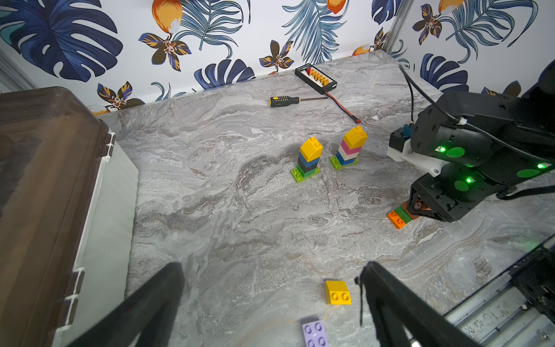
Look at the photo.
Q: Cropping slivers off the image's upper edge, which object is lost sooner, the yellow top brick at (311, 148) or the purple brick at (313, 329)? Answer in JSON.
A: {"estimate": "the yellow top brick"}
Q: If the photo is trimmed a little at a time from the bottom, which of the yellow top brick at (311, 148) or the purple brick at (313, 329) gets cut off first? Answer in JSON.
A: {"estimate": "the purple brick"}
